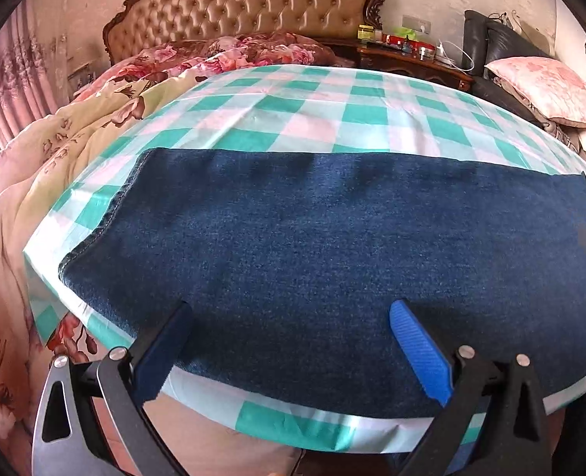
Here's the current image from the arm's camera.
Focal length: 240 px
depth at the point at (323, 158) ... 19cm
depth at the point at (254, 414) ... 10cm
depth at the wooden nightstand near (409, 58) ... 76cm
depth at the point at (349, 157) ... 19cm
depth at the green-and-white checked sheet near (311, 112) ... 28cm
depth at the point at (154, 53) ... 93cm
